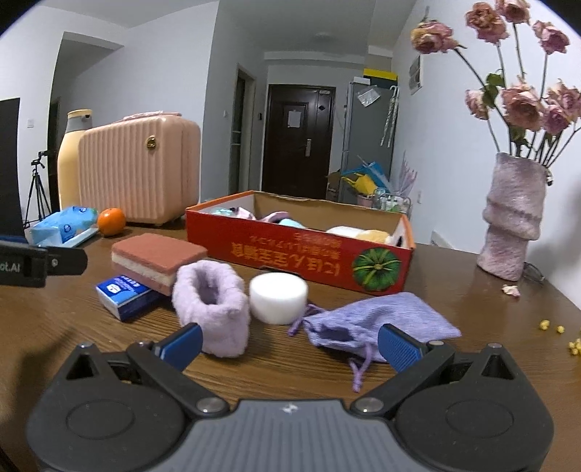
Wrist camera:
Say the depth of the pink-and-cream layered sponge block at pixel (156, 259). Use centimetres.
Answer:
Approximately 24.9 cm.
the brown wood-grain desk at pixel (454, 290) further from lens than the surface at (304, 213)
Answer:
No.
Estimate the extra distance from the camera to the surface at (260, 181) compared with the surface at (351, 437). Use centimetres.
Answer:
by 469.6 cm
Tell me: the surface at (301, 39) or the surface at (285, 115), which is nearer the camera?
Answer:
The surface at (301, 39) is nearer.
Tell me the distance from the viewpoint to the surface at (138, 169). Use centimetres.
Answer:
Estimated at 46.4 cm.
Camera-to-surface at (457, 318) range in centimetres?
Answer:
28.8 cm from the camera.
